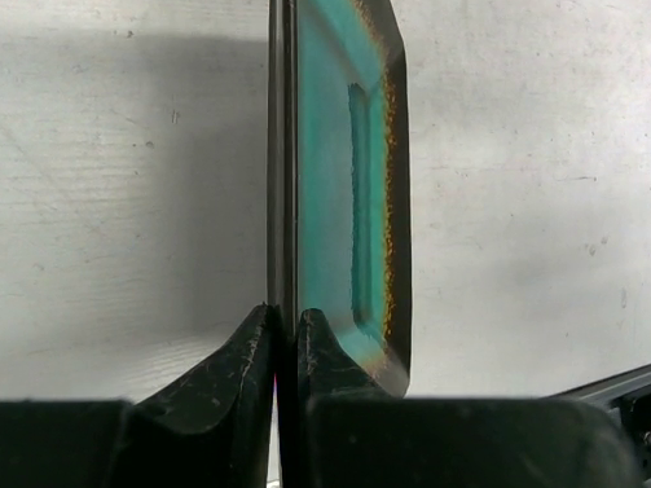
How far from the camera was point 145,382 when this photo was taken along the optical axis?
251 millimetres

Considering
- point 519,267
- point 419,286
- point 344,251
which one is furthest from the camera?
point 519,267

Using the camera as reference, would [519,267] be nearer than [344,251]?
No

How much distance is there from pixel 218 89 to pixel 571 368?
318 millimetres

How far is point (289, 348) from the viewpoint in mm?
124

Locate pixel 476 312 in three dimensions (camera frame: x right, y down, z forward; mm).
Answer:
(102, 46, 344)

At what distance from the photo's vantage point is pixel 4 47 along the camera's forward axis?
0.229m

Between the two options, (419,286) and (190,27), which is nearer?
(190,27)

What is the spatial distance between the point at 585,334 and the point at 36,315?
1.215 ft

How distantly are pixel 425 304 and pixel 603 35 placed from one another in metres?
0.265

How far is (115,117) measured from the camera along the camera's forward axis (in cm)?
24.9

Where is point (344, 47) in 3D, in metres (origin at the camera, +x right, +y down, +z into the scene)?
(0.007, -0.071, 0.186)

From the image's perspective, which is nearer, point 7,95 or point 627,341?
point 7,95

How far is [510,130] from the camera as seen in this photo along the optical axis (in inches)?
14.20

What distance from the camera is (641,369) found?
1.365 feet

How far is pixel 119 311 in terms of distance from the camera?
247mm

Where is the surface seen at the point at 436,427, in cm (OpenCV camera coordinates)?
(0.7, 1.2, 3.3)

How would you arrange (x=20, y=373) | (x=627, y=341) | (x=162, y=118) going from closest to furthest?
1. (x=20, y=373)
2. (x=162, y=118)
3. (x=627, y=341)

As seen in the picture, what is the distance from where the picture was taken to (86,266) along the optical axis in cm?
24.1

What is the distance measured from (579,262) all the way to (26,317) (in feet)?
1.204

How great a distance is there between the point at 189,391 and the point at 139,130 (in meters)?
0.203

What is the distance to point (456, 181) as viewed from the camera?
0.339 metres

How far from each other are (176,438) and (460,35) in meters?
0.354
